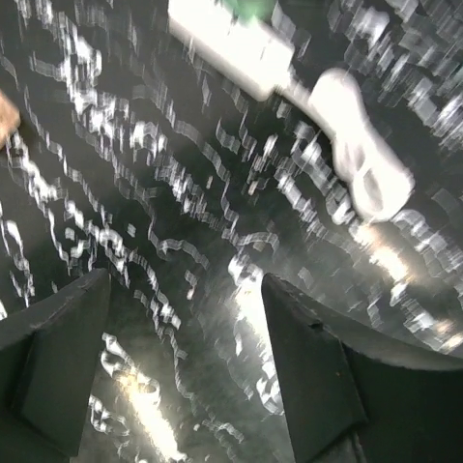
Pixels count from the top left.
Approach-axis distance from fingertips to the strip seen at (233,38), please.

About 366mm.

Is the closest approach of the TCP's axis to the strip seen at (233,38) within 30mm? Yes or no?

No.

